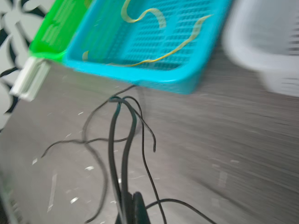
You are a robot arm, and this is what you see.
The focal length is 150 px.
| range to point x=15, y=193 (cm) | 36.9 |
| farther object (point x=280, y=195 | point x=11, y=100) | point x=11, y=100 |
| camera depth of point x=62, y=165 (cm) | 32.6 |
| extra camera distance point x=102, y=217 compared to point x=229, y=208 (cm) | 6.0 |
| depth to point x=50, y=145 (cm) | 37.3 |
